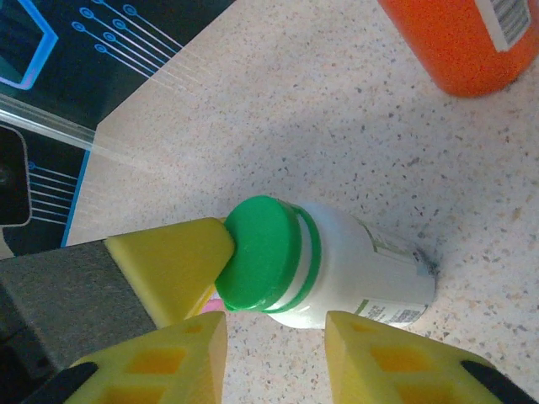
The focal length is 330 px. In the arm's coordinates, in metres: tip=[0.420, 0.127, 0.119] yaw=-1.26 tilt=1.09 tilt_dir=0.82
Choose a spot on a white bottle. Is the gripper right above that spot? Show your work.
White bottle: at (362, 253)
Going straight down, the gripper lands at: (422, 338)
Offset right in the picture ≈ 0.011 m (measured parallel to the ground, though from here the point appears left of the landing spot)
Offset up in the picture ≈ 0.027 m
Picture right, in the arm's axes = (cos(yaw), sin(yaw)) = (cos(-1.26), sin(-1.26)) = (0.306, -0.952)
Picture up, in the arm's axes = (-sin(yaw), cos(yaw)) = (0.952, 0.306)
Move = offset right × picture right + offset up × picture up = 0.011 × (0.306, -0.952) + 0.027 × (0.952, 0.306) = (0.029, -0.002) m
New position = tip + move = (0.420, 0.127) + (0.029, -0.002) = (0.449, 0.125) m
Distance to move = √(0.029² + (-0.002)²) = 0.029 m
Lined up (within 0.02 m)? 0.029 ≥ 0.02, so no
